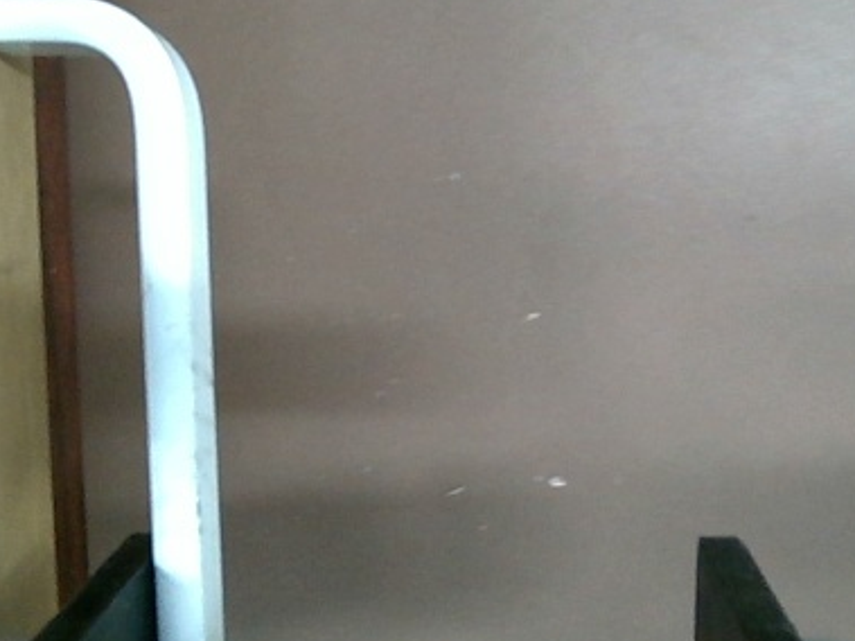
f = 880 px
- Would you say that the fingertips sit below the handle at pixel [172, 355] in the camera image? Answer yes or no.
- yes
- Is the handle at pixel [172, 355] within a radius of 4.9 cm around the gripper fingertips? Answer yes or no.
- no
